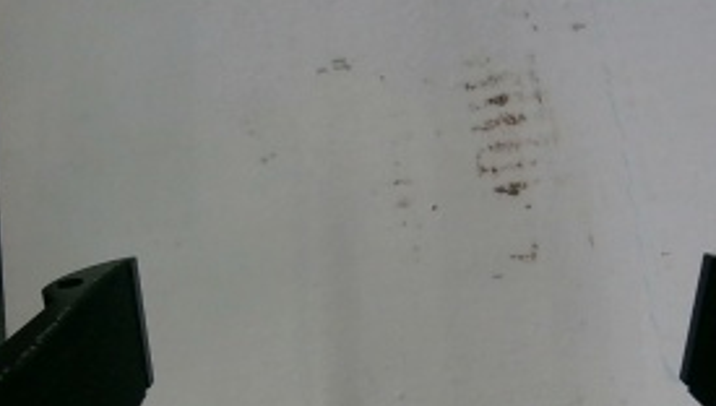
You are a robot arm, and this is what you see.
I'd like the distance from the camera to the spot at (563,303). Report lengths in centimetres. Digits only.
27.3

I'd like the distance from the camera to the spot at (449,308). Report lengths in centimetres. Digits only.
26.6

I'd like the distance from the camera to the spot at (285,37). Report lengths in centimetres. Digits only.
28.2

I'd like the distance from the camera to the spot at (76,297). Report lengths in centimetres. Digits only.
7.9

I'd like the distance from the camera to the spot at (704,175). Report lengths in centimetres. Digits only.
29.4

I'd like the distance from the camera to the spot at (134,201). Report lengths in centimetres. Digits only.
26.0

